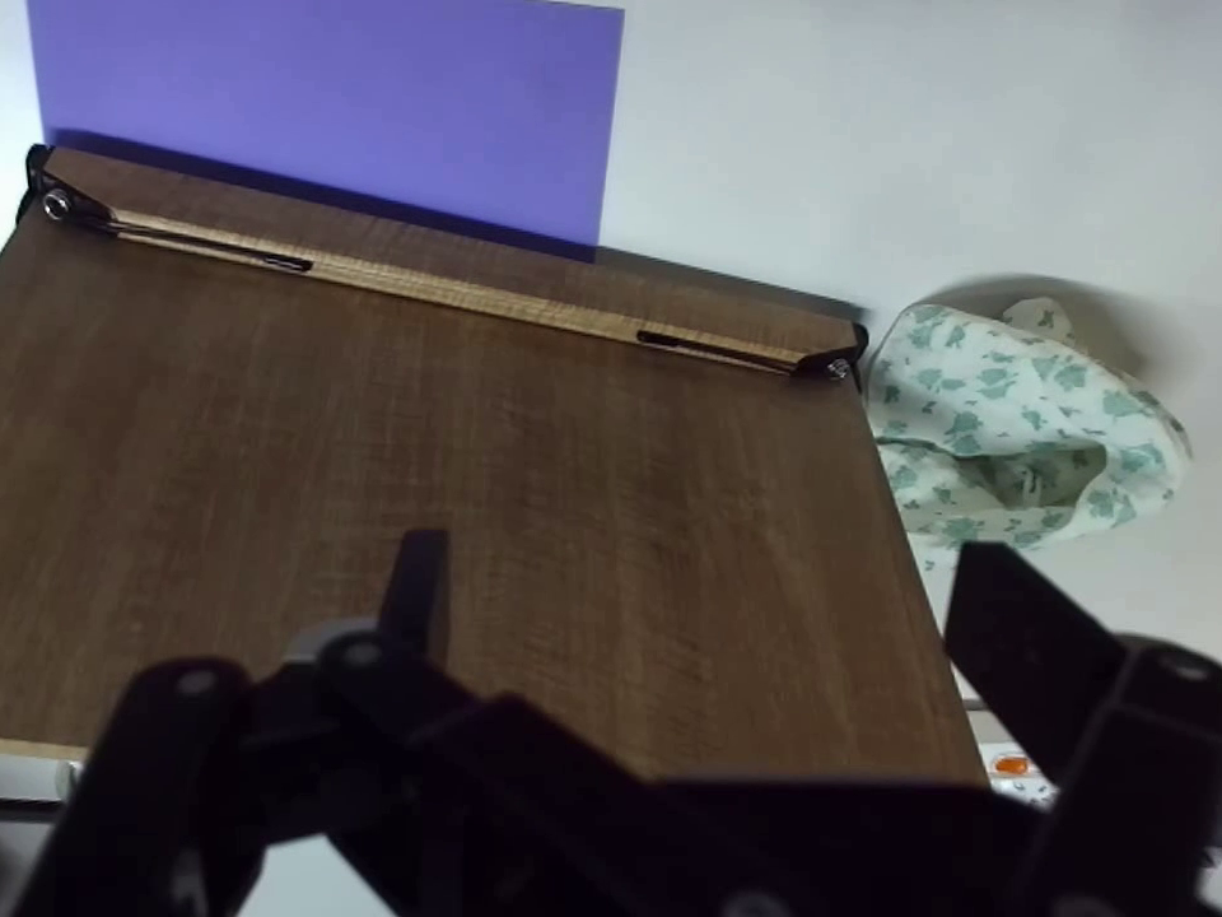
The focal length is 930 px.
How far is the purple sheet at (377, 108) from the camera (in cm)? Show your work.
Actual span: about 26.2 cm
Edges: (34, 69), (610, 136)
Apparent span = sqrt((610 - 34)^2 + (136 - 69)^2) = 580 px
Distance = focal length * actual span / apparent span = 930 * 26.2 / 580 = 42.0 cm
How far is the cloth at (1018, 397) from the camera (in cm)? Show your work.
Actual span: about 11.2 cm
Edges: (996, 320), (1059, 540)
Apparent span = sqrt((1059 - 996)^2 + (540 - 320)^2) = 229 px
Distance = focal length * actual span / apparent span = 930 * 11.2 / 229 = 45.5 cm
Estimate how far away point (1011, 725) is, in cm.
14.0
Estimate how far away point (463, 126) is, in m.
0.444
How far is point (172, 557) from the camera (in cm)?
31.6
